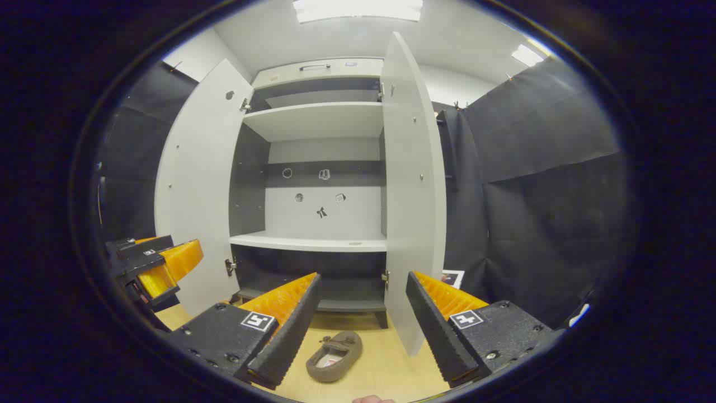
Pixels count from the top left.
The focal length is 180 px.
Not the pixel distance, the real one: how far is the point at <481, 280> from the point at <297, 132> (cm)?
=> 142.1 cm
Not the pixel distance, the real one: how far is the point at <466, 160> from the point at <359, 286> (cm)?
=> 101.1 cm
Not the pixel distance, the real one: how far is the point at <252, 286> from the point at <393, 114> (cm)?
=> 69.1 cm
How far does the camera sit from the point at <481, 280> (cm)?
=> 90.0 cm
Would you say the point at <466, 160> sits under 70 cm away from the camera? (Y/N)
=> N
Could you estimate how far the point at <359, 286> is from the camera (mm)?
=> 535 mm
